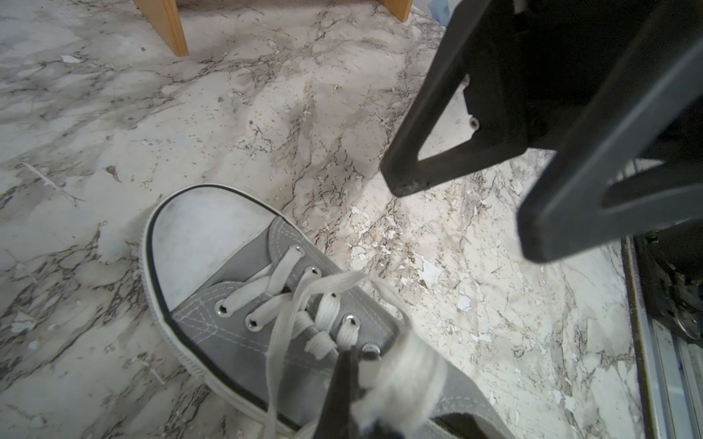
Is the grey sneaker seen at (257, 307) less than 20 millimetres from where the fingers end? No
